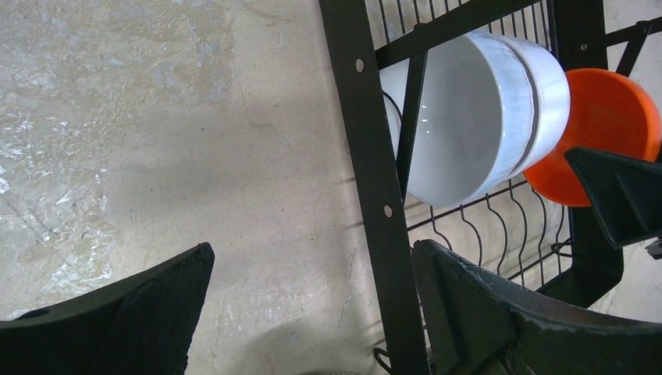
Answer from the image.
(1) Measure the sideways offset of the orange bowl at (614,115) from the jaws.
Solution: 219 mm to the right.
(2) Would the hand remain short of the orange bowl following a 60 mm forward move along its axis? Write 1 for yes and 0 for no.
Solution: 1
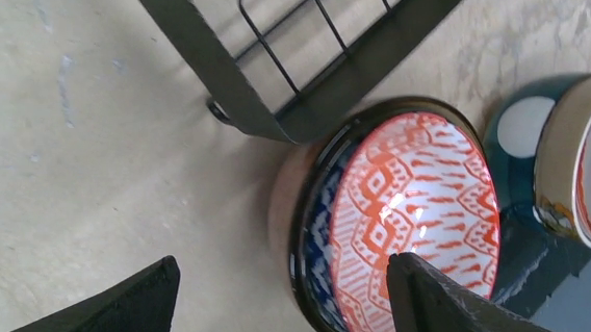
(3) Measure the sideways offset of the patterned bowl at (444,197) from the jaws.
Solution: 78 mm to the right.
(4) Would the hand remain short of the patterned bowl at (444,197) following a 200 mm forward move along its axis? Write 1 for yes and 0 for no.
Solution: 0
